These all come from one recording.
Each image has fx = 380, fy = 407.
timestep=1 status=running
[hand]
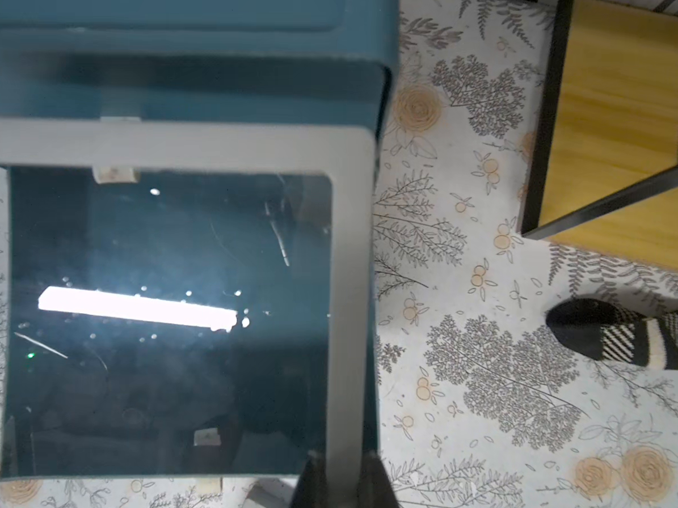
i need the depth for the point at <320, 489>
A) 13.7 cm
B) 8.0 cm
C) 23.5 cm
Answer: B
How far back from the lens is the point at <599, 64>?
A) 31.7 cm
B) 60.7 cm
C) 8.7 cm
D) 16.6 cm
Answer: A
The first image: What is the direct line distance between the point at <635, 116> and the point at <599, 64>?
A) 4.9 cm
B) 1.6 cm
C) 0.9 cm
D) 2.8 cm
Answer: A
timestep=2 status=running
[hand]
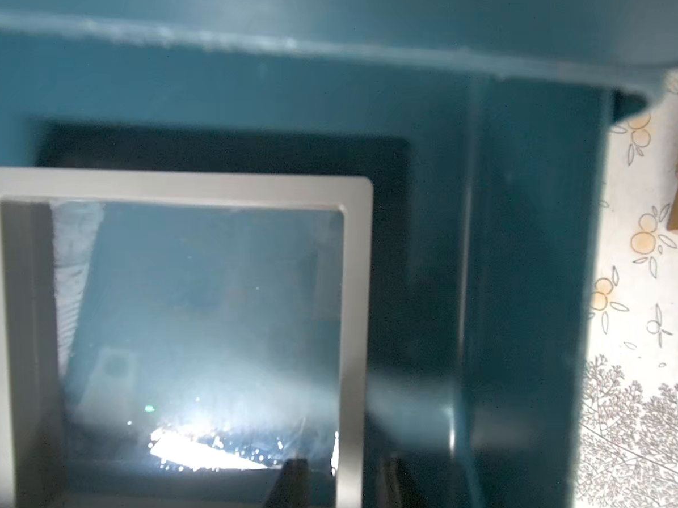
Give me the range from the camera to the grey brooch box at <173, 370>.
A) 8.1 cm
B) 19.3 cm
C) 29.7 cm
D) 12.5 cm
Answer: D
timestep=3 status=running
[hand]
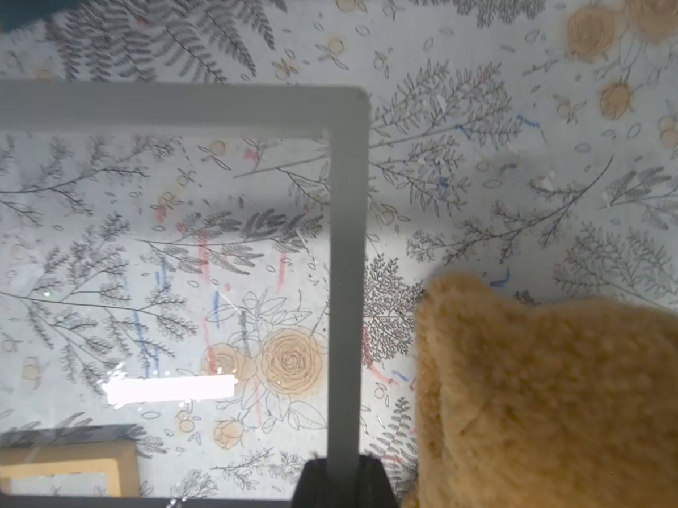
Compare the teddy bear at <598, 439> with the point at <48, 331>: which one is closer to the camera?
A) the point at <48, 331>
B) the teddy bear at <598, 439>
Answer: B
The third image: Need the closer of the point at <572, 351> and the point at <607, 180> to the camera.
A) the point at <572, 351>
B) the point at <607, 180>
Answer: A
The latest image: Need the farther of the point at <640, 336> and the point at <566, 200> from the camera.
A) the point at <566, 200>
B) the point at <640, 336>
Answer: A
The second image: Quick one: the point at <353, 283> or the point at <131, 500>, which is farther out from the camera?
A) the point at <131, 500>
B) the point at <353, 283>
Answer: A
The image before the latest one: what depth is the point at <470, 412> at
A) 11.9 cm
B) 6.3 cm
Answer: A
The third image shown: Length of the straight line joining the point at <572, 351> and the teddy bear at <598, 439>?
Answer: 2.4 cm.
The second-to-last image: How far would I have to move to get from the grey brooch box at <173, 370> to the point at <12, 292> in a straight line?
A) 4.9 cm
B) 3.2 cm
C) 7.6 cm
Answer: A
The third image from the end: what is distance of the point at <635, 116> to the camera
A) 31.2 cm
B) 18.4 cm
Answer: A
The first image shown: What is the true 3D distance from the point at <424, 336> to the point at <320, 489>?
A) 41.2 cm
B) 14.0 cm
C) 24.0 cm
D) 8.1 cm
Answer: C
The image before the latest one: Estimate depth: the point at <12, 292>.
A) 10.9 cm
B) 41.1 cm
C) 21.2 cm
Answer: A
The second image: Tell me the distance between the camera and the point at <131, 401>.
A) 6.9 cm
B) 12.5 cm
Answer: B
